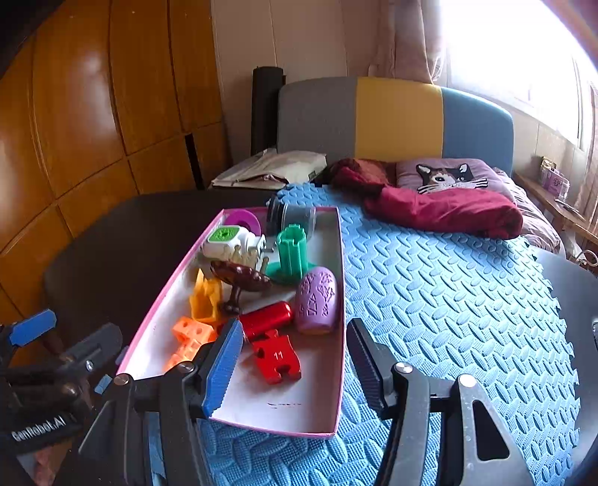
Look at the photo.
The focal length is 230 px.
Is the spot at 295,359 nearer to the point the photo was taken from than the pink tray at 338,299?
A) No
B) Yes

B

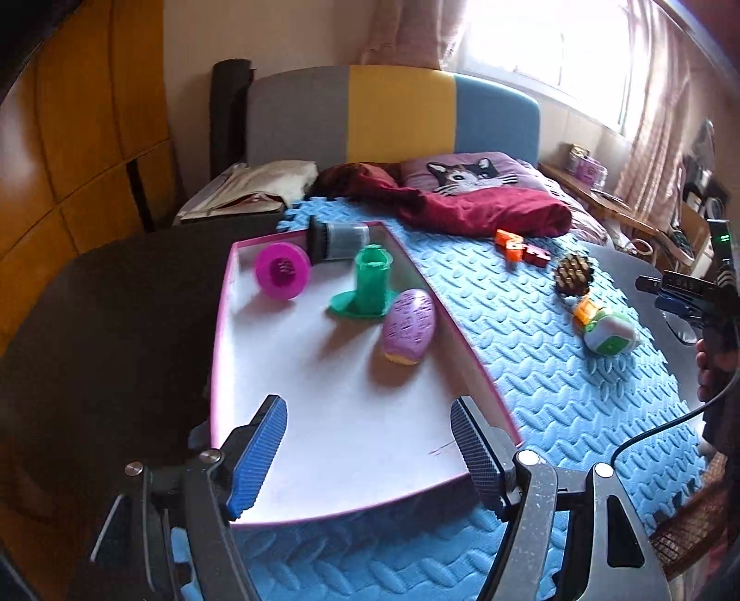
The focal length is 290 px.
Is the pink-rimmed white tray at 324,426 nearer to the point the photo was taken from than the blue foam mat at 532,352?
A) No
B) Yes

B

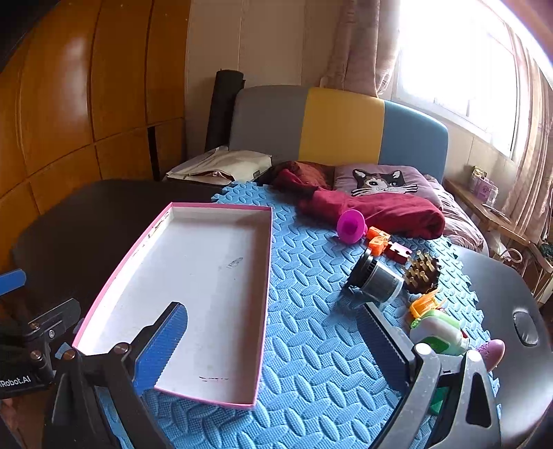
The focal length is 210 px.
Is the peg block at 423,270 nearer to the point the photo was taken from than the pink funnel at 349,227?
A) Yes
B) No

A

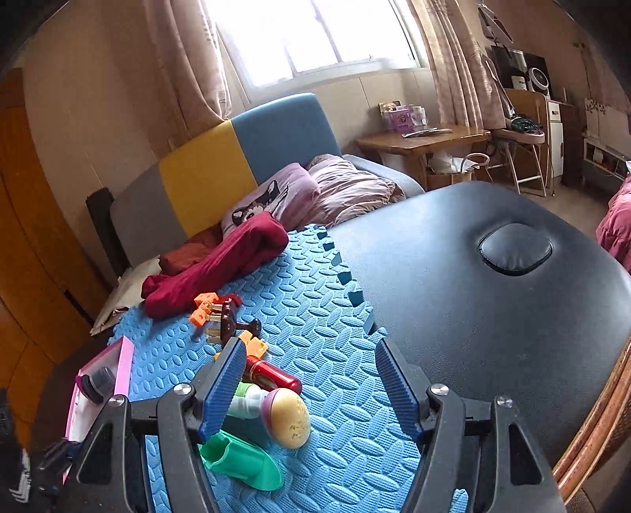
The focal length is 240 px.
Is the spot at 447,354 nearer to the point the photo was taken from than the spot at 267,337?
A) Yes
B) No

A

